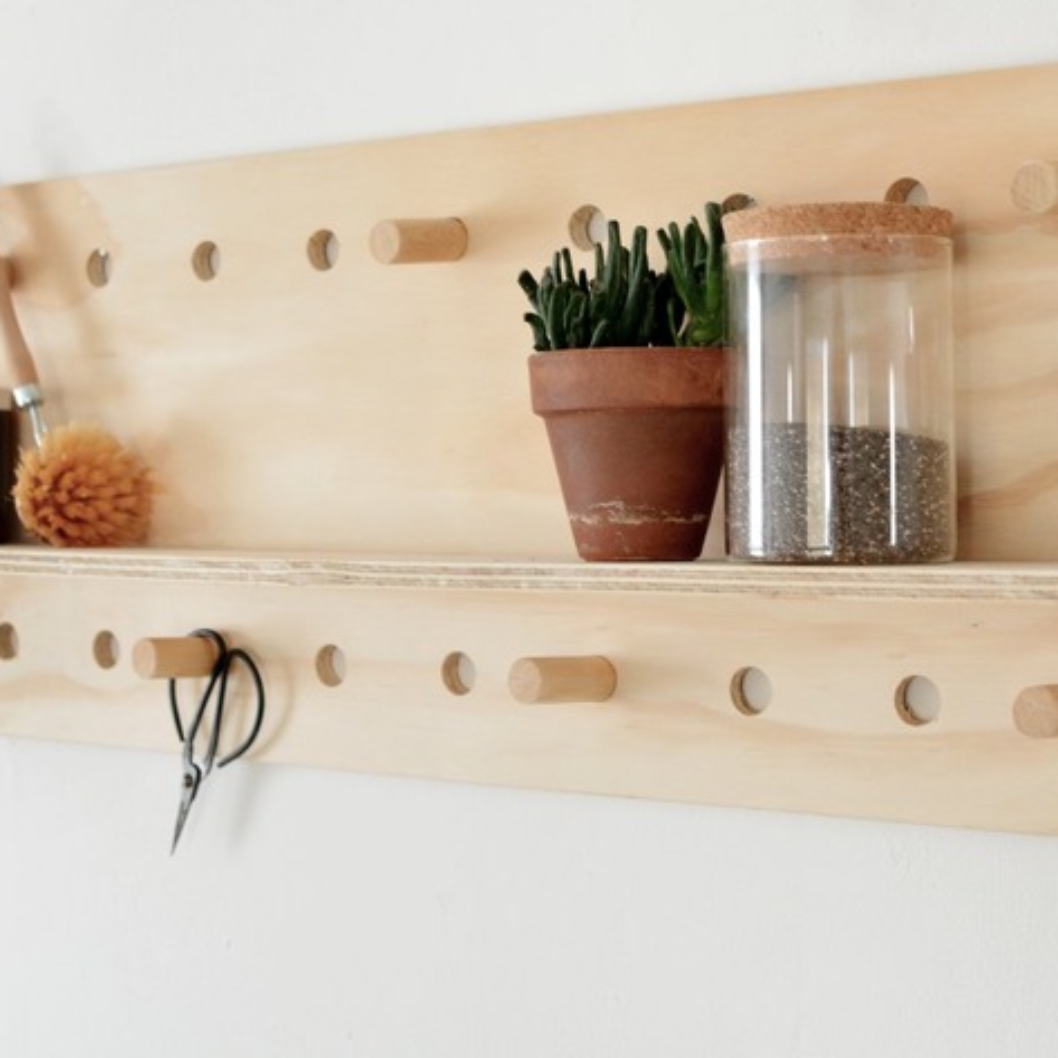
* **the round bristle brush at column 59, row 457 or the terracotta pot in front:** terracotta pot
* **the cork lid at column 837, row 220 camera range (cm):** 147
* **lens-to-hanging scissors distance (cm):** 176
